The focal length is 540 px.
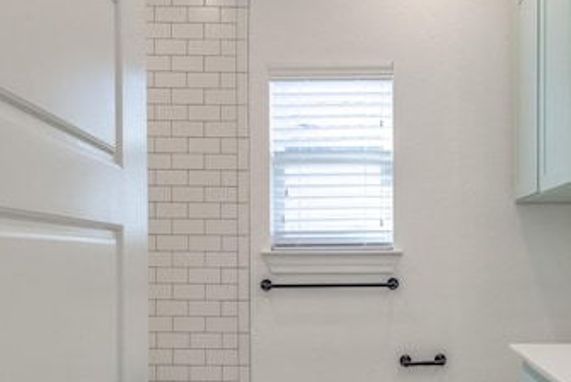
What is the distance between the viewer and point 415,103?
2.46 metres

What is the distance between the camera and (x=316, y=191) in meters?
2.49

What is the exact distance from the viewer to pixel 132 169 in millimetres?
1073

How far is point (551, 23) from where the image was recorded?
74.9 inches

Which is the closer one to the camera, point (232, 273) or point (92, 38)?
point (92, 38)

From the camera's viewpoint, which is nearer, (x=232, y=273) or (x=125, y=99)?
(x=125, y=99)

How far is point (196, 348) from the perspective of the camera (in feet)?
8.14

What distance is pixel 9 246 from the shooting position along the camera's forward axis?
682 mm

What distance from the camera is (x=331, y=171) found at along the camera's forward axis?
2487 millimetres

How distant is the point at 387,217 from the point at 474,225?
399 millimetres

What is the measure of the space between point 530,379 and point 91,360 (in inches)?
43.6

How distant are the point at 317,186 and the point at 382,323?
0.69m

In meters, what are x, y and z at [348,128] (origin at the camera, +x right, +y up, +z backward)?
(0.30, 0.28, -2.50)

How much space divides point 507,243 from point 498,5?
1.07 meters

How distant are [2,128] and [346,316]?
6.31ft

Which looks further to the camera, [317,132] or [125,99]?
[317,132]

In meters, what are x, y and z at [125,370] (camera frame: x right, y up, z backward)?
(-0.28, -0.32, -0.97)

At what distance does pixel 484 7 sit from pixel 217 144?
136 centimetres

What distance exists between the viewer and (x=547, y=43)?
6.34 ft

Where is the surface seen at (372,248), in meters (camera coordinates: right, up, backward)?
(0.40, -0.26, -2.39)

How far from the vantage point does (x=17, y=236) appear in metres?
0.70
